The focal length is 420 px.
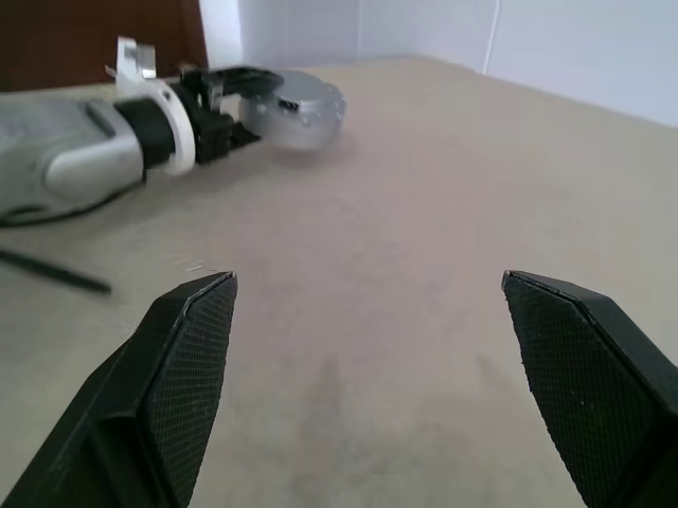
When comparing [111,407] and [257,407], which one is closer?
[111,407]

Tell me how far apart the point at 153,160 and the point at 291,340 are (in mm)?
149

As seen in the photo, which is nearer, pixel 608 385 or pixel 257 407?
pixel 608 385

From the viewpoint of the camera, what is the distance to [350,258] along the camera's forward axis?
27.6 centimetres

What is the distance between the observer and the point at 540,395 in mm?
86

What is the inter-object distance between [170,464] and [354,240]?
9.28 inches

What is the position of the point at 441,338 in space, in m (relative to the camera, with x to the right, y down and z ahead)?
(0.056, 0.044, 0.216)

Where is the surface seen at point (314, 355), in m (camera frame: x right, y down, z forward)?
(-0.010, 0.051, 0.210)

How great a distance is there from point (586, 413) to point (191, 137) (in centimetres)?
26.5

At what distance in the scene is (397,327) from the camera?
223 millimetres

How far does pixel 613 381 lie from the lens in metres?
0.064

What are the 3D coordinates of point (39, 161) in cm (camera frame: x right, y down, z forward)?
(-15.5, -4.9, 21.8)

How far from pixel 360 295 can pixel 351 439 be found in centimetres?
8.9

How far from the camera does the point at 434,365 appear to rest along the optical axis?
0.202 meters

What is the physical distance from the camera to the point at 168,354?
0.066 m

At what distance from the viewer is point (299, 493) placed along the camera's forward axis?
6.18 inches

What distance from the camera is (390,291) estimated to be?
247 millimetres

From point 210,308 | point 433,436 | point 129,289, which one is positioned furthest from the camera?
point 129,289

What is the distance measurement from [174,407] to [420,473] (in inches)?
5.06

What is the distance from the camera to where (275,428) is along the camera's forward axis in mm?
179

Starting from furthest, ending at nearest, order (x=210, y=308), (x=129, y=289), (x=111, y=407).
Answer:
(x=129, y=289) > (x=210, y=308) > (x=111, y=407)

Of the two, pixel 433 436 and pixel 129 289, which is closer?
pixel 433 436

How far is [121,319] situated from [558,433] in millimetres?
223
